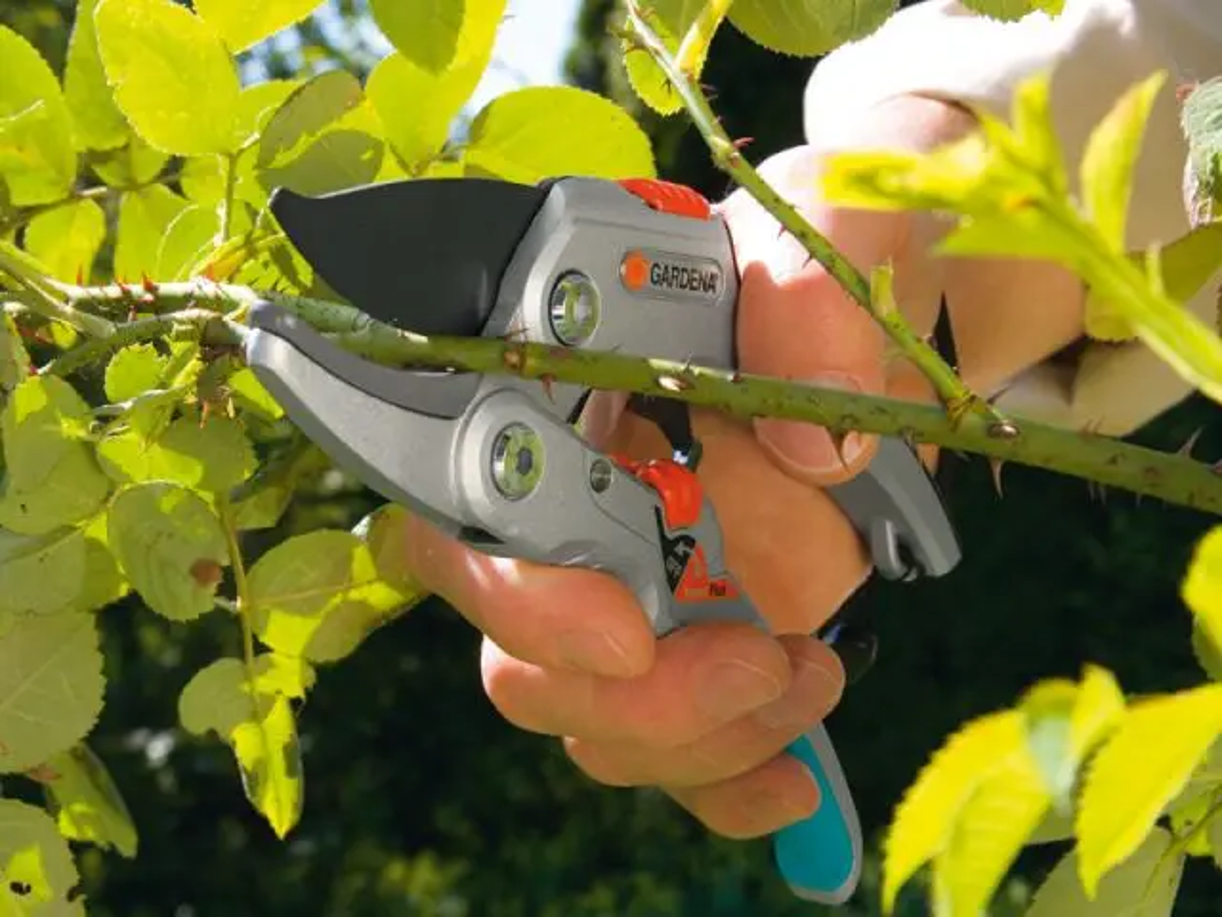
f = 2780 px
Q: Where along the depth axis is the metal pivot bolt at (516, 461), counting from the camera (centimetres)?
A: About 62.9 centimetres.
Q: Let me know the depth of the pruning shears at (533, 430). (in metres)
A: About 0.634 metres.
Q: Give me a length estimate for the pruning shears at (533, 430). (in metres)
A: About 0.196 metres.
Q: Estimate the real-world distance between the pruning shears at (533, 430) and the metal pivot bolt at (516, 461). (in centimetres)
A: About 0.9 centimetres.
